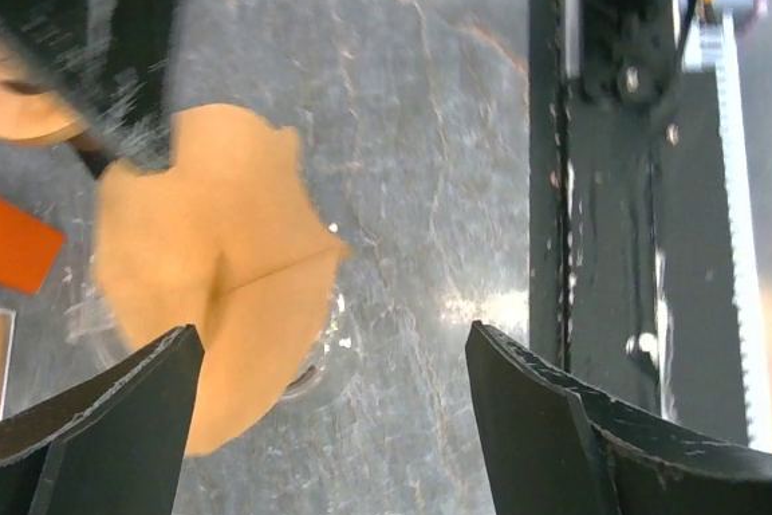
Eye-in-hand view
### Say whether the brown paper coffee filter at column 221, row 255 is left of the gripper. Return JSON.
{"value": true}

### Going 4 cm along the direction the fingers point: short of the brown paper coffee filter at column 221, row 255 still? Return JSON.
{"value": true}

